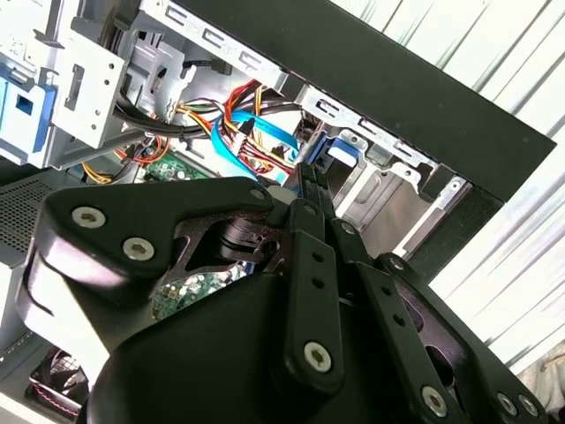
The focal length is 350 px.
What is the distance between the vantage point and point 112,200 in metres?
0.08

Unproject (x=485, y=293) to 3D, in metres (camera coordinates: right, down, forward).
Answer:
(0.230, 0.094, 0.389)

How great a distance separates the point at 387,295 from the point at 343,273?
1.8 cm

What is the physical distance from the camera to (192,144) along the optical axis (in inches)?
14.79

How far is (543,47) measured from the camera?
294mm

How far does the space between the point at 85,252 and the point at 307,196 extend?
0.308 ft

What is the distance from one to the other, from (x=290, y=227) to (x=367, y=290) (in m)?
0.03

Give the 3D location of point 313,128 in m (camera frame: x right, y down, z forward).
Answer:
(0.030, -0.074, 0.317)

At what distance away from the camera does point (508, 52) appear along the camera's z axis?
0.986 feet

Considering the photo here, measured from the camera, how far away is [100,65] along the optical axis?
20.0cm

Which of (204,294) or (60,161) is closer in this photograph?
(60,161)

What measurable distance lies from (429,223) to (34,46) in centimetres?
24.6

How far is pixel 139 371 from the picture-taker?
55 millimetres

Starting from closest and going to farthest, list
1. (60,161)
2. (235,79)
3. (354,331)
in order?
(354,331) → (60,161) → (235,79)

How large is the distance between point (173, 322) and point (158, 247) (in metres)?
0.02

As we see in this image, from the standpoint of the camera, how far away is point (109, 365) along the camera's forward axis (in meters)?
0.06

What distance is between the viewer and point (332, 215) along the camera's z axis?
13.8 cm

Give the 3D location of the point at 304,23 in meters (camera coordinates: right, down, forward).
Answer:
(0.011, -0.088, 0.164)

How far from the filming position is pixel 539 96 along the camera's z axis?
0.31 metres

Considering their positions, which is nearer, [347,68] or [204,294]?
[347,68]

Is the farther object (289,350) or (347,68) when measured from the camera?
(347,68)

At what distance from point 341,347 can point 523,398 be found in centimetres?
5.5

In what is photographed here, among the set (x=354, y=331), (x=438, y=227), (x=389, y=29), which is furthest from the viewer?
(x=389, y=29)
